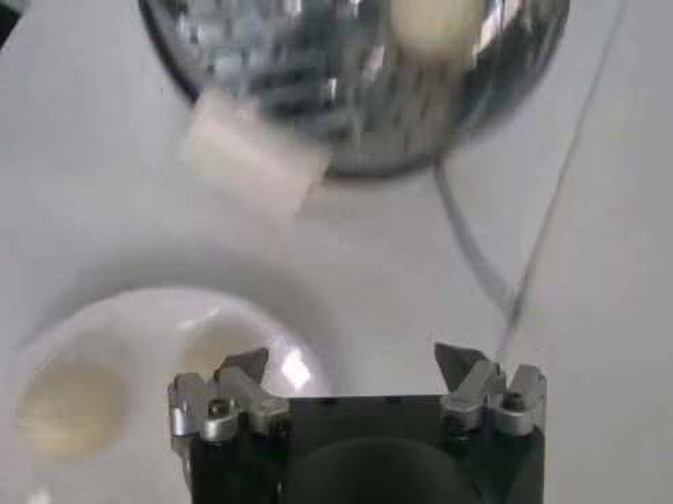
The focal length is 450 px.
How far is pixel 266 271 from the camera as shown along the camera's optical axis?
1.538 feet

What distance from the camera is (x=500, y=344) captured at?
0.530 meters

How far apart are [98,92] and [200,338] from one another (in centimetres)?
25.9

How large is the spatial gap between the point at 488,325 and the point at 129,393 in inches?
15.43

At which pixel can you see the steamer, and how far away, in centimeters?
[313, 69], 33.3 centimeters

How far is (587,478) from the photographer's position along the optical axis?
0.546m

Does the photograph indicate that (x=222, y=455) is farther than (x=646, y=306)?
No

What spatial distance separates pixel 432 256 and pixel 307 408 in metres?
0.374

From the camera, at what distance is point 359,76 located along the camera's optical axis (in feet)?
1.122

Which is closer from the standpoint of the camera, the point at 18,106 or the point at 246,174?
the point at 246,174

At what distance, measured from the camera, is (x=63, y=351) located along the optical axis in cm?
40.1

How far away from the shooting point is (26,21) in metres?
0.426

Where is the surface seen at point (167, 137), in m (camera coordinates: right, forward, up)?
(-0.168, 0.453, 0.114)

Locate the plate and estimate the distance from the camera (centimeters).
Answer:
(132, 322), 41.9 centimeters

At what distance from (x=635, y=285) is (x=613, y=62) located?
0.987 ft

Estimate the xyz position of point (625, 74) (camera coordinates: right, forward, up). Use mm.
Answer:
(392, 606, 240)

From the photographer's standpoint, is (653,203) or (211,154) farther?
(653,203)

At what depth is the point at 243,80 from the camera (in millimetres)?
324

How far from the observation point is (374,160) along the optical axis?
0.327 m
